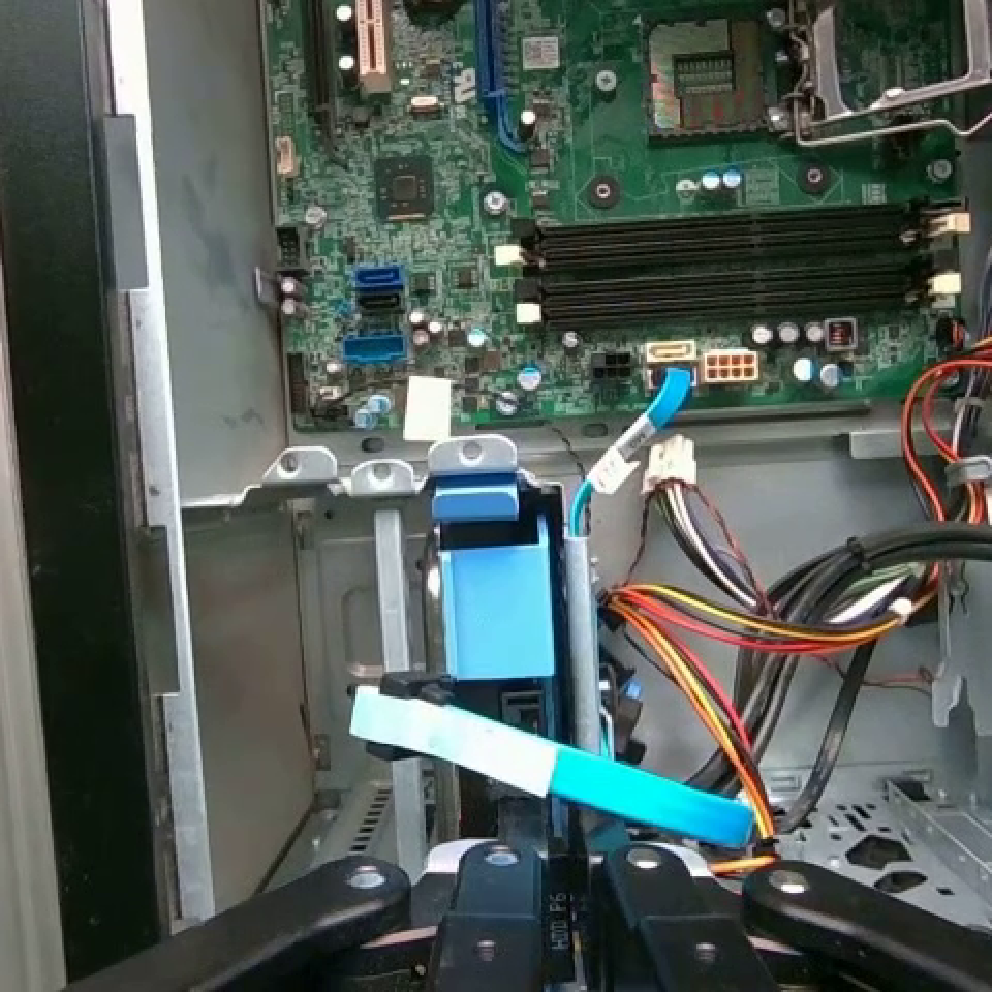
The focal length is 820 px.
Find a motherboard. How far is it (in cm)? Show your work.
Pixel: (548, 205)
Opposite edges: (275, 214), (945, 214)
Apparent span = 945 − 275 = 670 px
Actual span ≈ 24.0 cm
Distance = focal length × actual span / apparent span = 820 × 24.0 / 670 = 29.4 cm
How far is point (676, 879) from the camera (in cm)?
10.7
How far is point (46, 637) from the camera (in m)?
0.15
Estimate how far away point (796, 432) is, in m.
0.31
